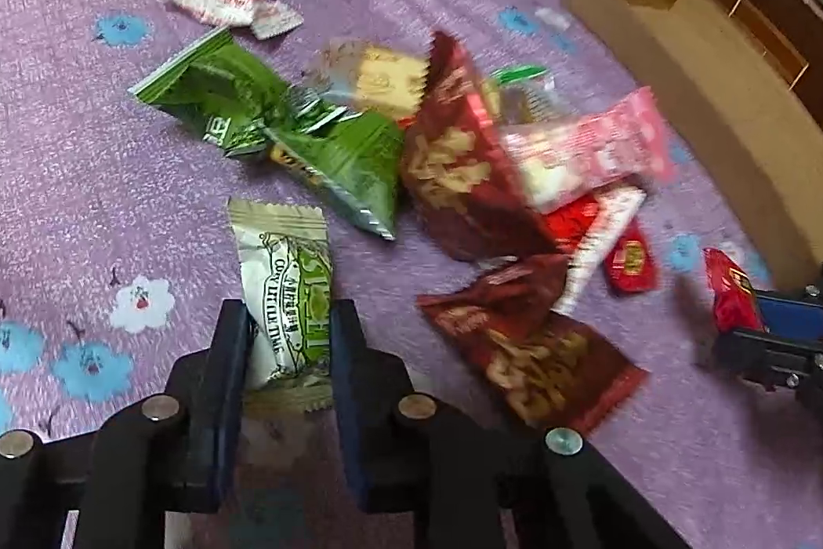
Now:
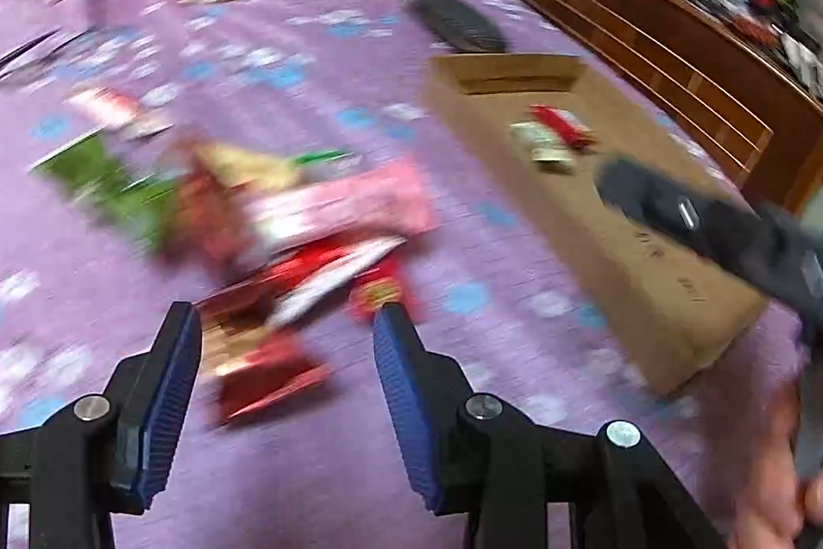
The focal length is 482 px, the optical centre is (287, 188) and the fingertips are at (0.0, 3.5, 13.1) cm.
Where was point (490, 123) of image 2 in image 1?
[659, 42]
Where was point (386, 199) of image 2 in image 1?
[639, 141]
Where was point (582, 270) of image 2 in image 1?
[741, 209]
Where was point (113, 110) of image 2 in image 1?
[216, 2]
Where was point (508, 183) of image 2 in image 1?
[677, 111]
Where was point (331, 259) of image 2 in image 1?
[591, 218]
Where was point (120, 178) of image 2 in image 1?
[287, 109]
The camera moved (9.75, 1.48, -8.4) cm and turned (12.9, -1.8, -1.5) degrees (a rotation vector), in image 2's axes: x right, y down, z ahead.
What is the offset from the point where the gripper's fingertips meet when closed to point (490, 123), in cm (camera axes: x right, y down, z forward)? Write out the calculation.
In image 1: (659, 42)
Lens distortion: too large to triangulate
Estimated depth ~ 30.5 cm
Right of the camera ~ 13.8 cm
Down from the camera ~ -4.4 cm
Offset = (right, down, depth) - fingertips = (13.8, -4.4, 30.5) - (0.0, 3.5, 13.1) = (13.8, -7.9, 17.4) cm
Would the fingertips close on that exact spot? no
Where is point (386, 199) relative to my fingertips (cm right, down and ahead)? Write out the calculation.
In image 1: (639, 141)
Lens distortion: too large to triangulate
Estimated depth ~ 23.5 cm
Right of the camera = (x - centre x) * depth / focal length = (386 - 287) * 23.5 / 482 = 4.8 cm
Down from the camera = (y - centre y) * depth / focal length = (199 - 188) * 23.5 / 482 = 0.5 cm
Offset = (right, down, depth) - fingertips = (4.8, 0.5, 23.5) - (0.0, 3.5, 13.1) = (4.8, -3.0, 10.4) cm
Would the fingertips close on that exact spot? no
